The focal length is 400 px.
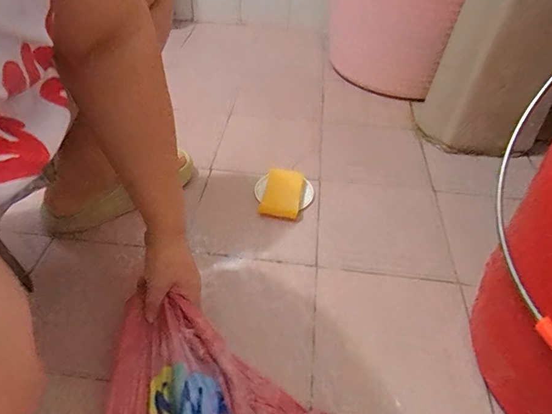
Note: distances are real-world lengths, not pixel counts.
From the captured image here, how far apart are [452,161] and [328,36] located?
0.504 m

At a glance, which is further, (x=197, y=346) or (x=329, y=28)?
(x=329, y=28)

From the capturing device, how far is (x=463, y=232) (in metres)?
0.643

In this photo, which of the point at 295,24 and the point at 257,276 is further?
the point at 295,24

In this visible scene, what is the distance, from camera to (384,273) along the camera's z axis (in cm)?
57.9

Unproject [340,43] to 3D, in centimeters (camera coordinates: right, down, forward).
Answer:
(16.7, -42.6, 106.6)

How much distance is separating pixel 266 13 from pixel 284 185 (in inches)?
26.61

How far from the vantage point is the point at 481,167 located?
2.457ft

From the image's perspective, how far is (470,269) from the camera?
587 millimetres

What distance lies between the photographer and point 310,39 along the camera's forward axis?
1.066 m

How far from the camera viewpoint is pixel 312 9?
107.3cm

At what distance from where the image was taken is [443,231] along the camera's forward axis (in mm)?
652

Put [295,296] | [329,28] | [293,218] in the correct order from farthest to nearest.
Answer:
[329,28]
[293,218]
[295,296]

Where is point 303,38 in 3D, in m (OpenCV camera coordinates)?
(0.071, -0.439, 1.060)

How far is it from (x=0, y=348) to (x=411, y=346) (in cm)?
44.9

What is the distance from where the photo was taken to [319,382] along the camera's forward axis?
0.463m

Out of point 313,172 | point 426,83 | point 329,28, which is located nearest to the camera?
point 313,172

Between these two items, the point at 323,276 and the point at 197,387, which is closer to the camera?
the point at 197,387

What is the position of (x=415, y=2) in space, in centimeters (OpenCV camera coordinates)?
(29.1, -42.7, 86.4)

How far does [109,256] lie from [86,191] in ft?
0.340

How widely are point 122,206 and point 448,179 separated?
0.562 metres

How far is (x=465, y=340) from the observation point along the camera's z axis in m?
0.499

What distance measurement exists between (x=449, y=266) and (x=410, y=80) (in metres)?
0.496
